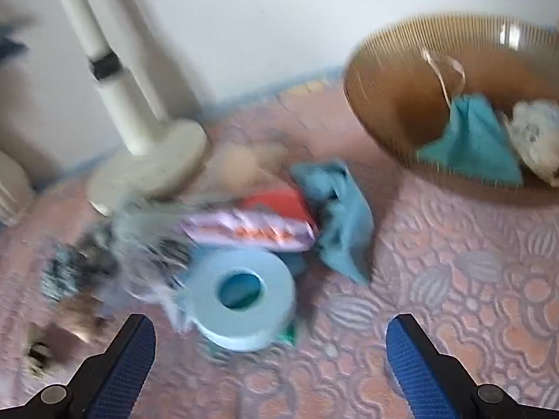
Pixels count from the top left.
### In the robot's view, is the pale blue tape roll wider than 11 centimeters? Write 1 for yes and 0 for no.
0

### State whether the amber bowl located at <389, 65> lies to the right or left of the pale blue tape roll as seen in the image.
Right.

### Compared with the teal pouch, is the amber bowl located at <389, 65> further right or left in the photo?
Left.

### As seen in the frame, should the pale blue tape roll be carried up or down to reach the amber bowl located at <389, 65>?
Up.

### As seen in the frame, should the teal pouch be carried up or down to reach the pale blue tape roll?
Down.

### to bring the amber bowl located at <389, 65> to the pale blue tape roll, closer to camera or farther from camera?
Closer.

